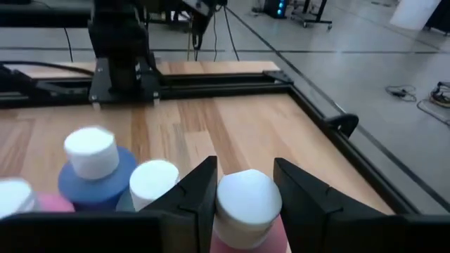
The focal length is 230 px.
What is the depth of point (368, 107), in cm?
248.7
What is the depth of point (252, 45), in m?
3.459
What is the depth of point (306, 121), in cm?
48.2
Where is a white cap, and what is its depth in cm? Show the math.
Location: (89, 143)
Endpoints: (85, 127), (98, 178)
Span in the image = sqrt((98 - 85)^2 + (178 - 127)^2) = 53 px
Physical span ≈ 3.5 cm
Distance from the camera = focal length * physical span / span in the image = 230 * 3.5 / 53 = 15.2 cm
